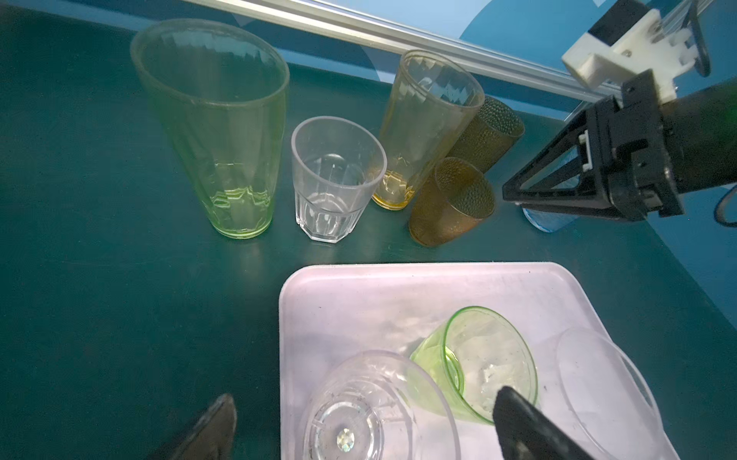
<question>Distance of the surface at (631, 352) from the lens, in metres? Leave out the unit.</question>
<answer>0.326</answer>
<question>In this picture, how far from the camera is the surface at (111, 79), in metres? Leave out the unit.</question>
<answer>0.290</answer>
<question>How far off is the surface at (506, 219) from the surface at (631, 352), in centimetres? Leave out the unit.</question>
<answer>21.5</answer>
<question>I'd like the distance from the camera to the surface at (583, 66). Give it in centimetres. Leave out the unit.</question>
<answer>19.2</answer>
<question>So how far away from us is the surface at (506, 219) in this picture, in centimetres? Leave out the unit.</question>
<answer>37.6</answer>
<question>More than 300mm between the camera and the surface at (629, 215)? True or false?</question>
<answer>false</answer>
